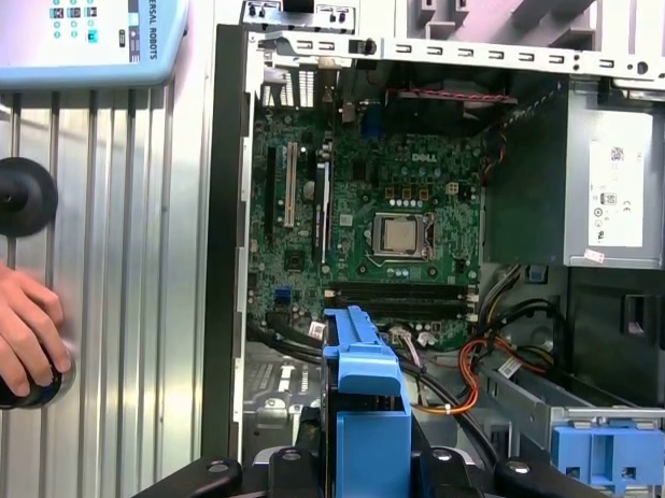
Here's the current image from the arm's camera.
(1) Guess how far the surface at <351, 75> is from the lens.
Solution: About 33.8 centimeters
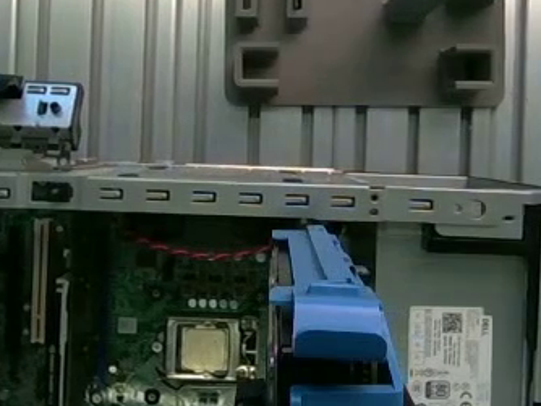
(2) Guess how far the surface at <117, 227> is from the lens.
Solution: About 46.2 centimeters
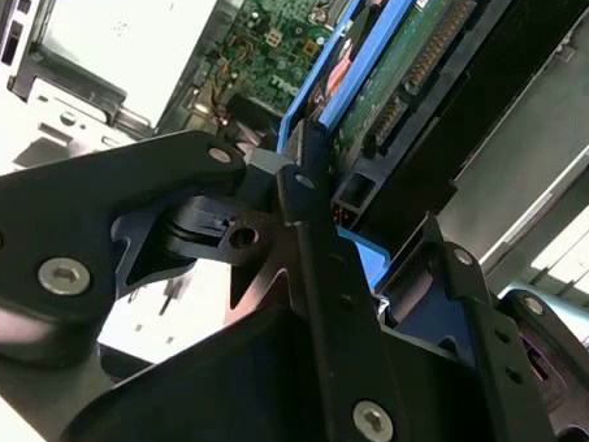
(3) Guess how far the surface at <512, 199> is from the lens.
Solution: About 35.7 centimeters
